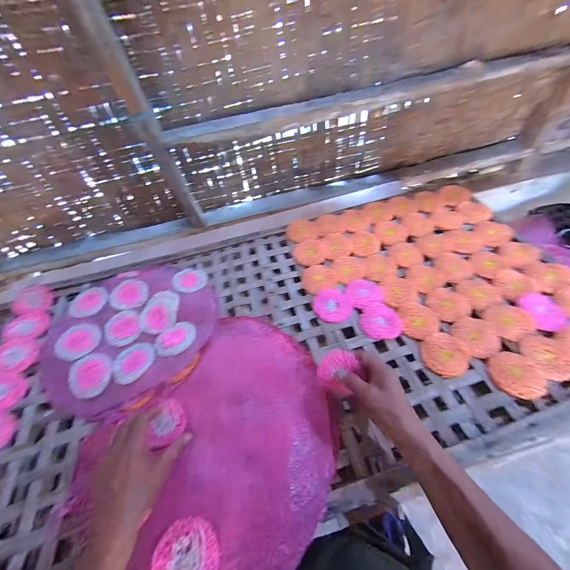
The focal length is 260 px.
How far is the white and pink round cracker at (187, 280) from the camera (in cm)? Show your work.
Endpoints: (172, 281), (207, 281)
Real size ≈ 8.3 cm
Apparent size = 207 - 172 = 35 px
Distance = focal length · real size / apparent size = 260 · 8.3 / 35 = 61.7 cm
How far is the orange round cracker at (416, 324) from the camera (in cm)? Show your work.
Endpoints: (408, 303), (425, 338)
Real size ≈ 7.8 cm
Apparent size = √((425 - 408)² + (338 - 303)²) = 39 px
Distance = focal length · real size / apparent size = 260 · 7.8 / 39 = 52.0 cm
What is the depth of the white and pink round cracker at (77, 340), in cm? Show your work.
Endpoints: (54, 353), (100, 330)
Real size ≈ 10.5 cm
Apparent size = √((100 - 54)² + (353 - 330)²) = 51 px
Distance = focal length · real size / apparent size = 260 · 10.5 / 51 = 53.5 cm
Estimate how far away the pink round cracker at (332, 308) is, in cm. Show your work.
Endpoints: (312, 308), (353, 308)
Real size ≈ 8.6 cm
Apparent size = 353 - 312 = 41 px
Distance = focal length · real size / apparent size = 260 · 8.6 / 41 = 54.5 cm
